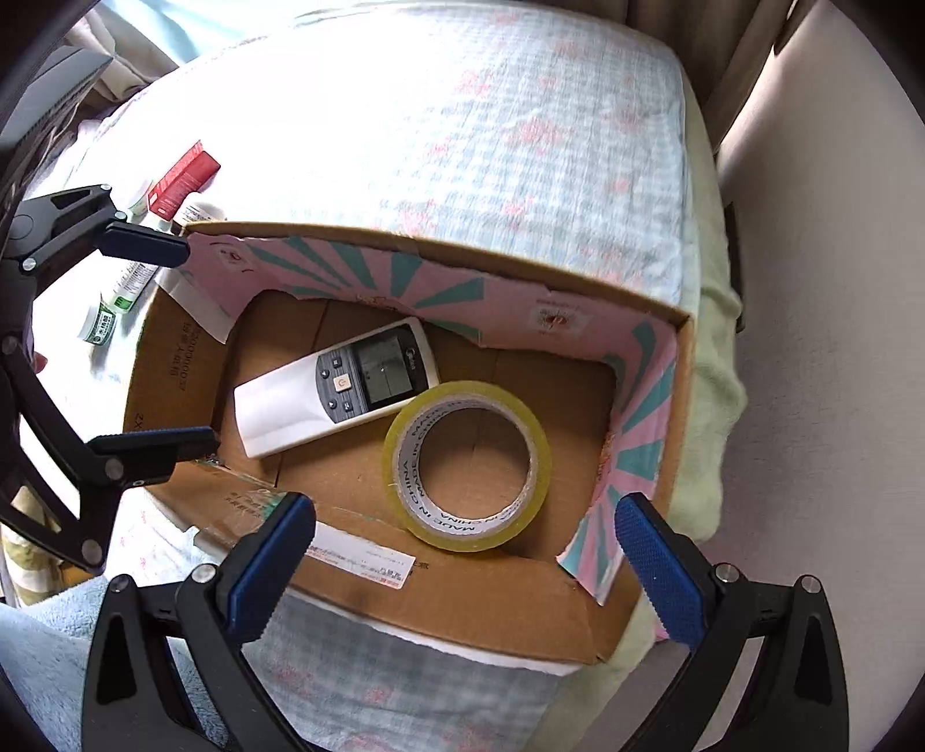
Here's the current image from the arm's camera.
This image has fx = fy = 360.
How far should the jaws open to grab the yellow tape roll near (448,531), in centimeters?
9.5 cm

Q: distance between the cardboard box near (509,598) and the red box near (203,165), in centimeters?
52.4 cm

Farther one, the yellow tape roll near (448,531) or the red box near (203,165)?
the red box

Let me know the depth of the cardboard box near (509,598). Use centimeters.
16.1 cm

